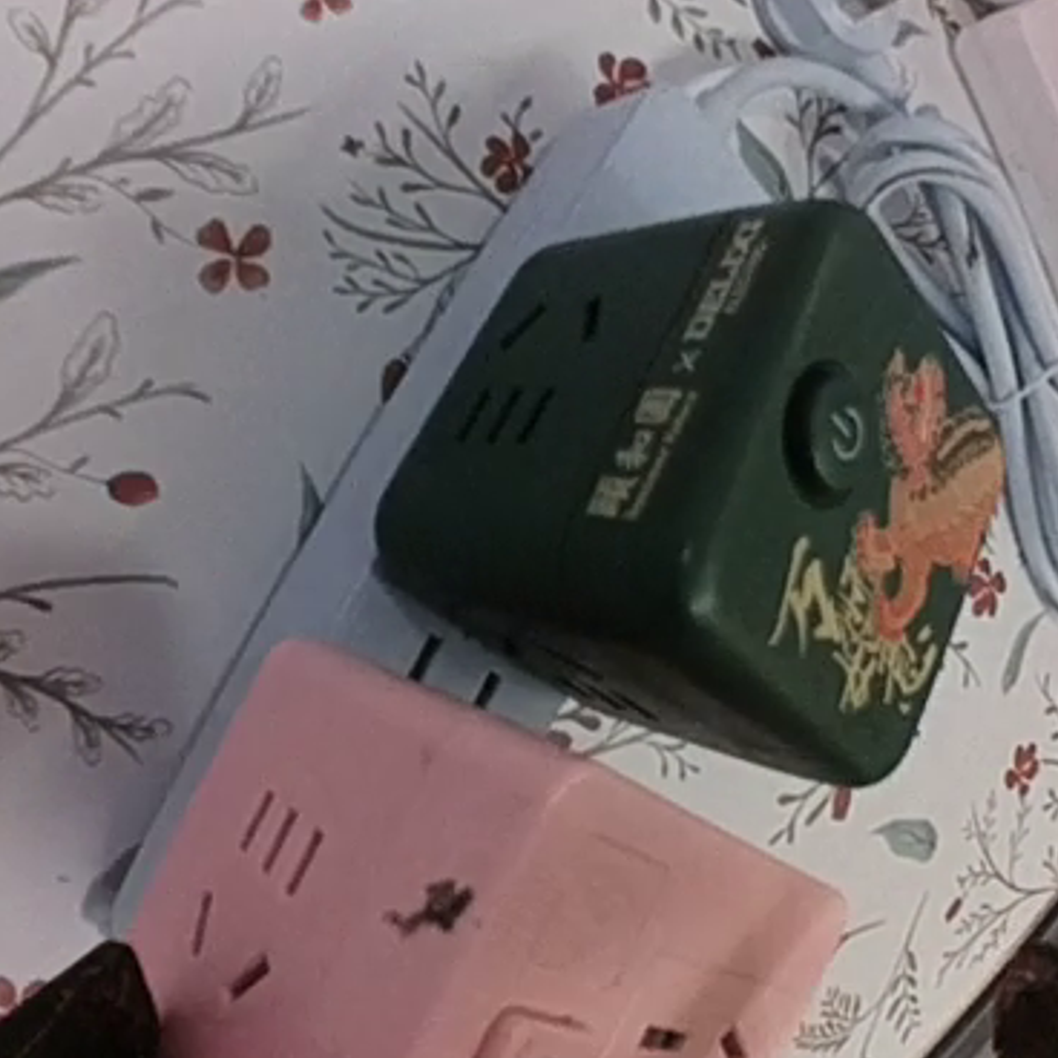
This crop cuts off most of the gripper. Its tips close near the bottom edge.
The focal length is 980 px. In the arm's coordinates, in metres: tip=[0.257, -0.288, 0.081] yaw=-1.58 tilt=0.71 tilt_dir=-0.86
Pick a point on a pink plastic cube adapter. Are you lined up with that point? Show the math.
Pink plastic cube adapter: pixel (461, 973)
Where the gripper would land if lowered vertically: (575, 1019)
Offset right in the picture: about -0.018 m
Offset up in the picture: about 0.015 m
Picture right, in the arm's axes = (cos(yaw), sin(yaw)) = (cos(-1.58), sin(-1.58)) = (-0.009, -1.000)
Picture up, in the arm's axes = (-sin(yaw), cos(yaw)) = (1.000, -0.009)
Move = offset right * picture right + offset up * picture up = -0.018 * (-0.009, -1.000) + 0.015 * (1.000, -0.009) = (0.015, 0.018) m
New position = tip + move = (0.257, -0.288) + (0.015, 0.018) = (0.272, -0.270) m
Distance to move = sqrt(0.015^2 + 0.018^2) = 0.023 m
Lined up (within 0.02 m)? 0.023 >= 0.02, so no
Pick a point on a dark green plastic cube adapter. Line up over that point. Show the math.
Dark green plastic cube adapter: pixel (700, 481)
Where the gripper would land if lowered vertically: (575, 1019)
Offset right in the picture: about 0.008 m
Offset up in the picture: about 0.056 m
Picture right, in the arm's axes = (cos(yaw), sin(yaw)) = (cos(-1.58), sin(-1.58)) = (-0.009, -1.000)
Picture up, in the arm's axes = (-sin(yaw), cos(yaw)) = (1.000, -0.009)
Move = offset right * picture right + offset up * picture up = 0.008 * (-0.009, -1.000) + 0.056 * (1.000, -0.009) = (0.056, -0.009) m
New position = tip + move = (0.257, -0.288) + (0.056, -0.009) = (0.313, -0.297) m
Distance to move = sqrt(0.056^2 + (-0.009)^2) = 0.057 m
Lined up to begin with (within 0.02 m)? 0.057 >= 0.02, so no
